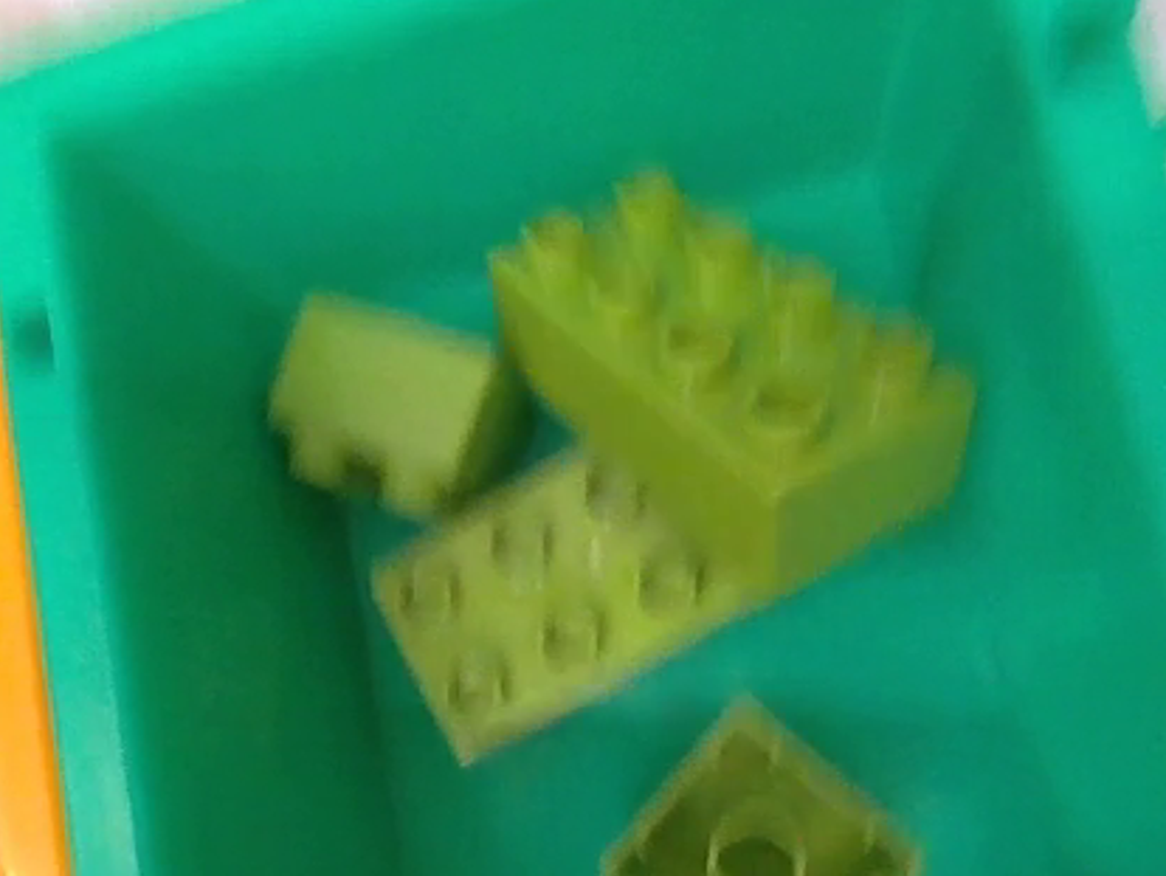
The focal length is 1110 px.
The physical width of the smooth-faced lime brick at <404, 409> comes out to 3.7 cm.
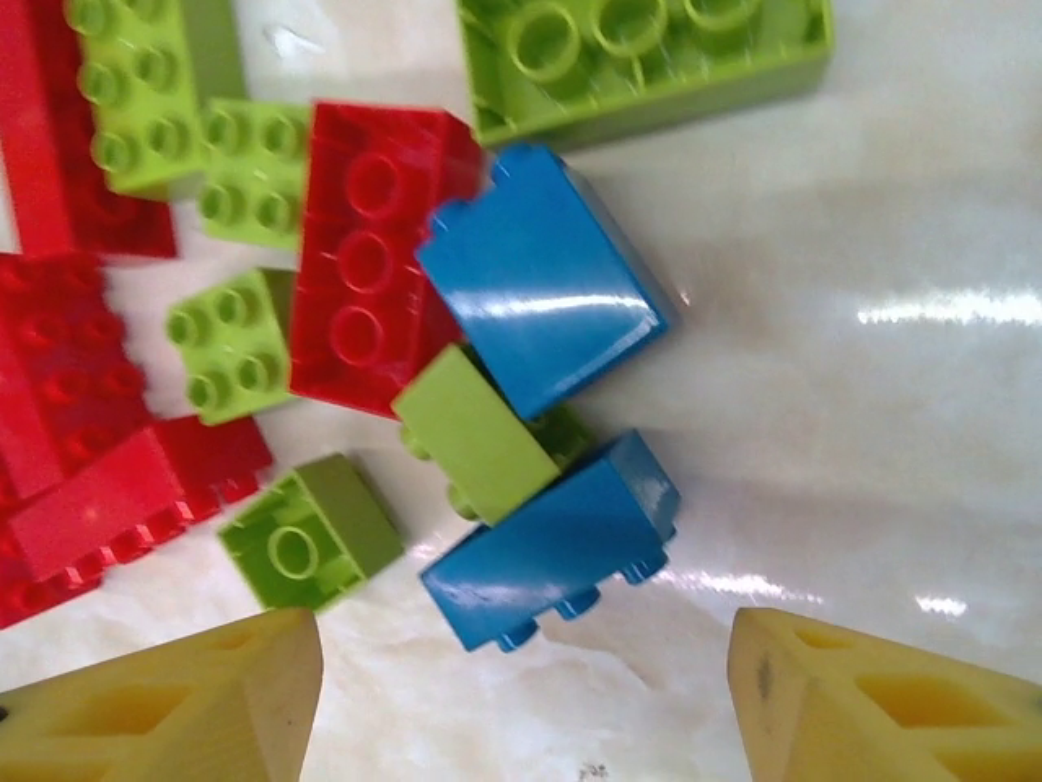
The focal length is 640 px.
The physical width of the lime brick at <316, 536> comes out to 3.7 cm.
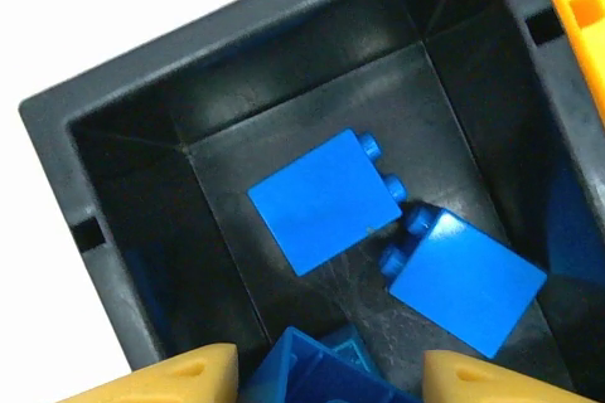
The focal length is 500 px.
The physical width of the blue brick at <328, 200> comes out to 3.8 cm.
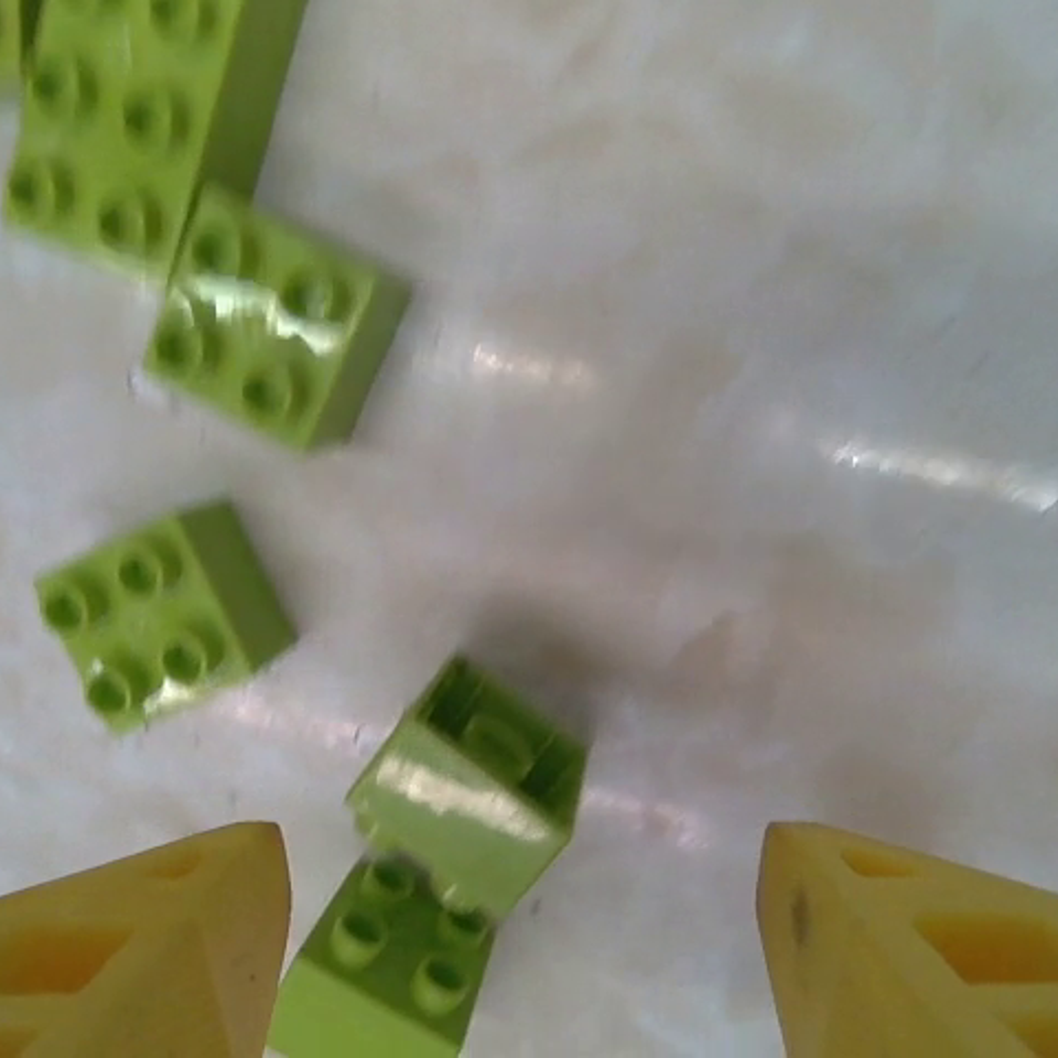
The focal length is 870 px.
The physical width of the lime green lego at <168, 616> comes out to 3.6 cm.
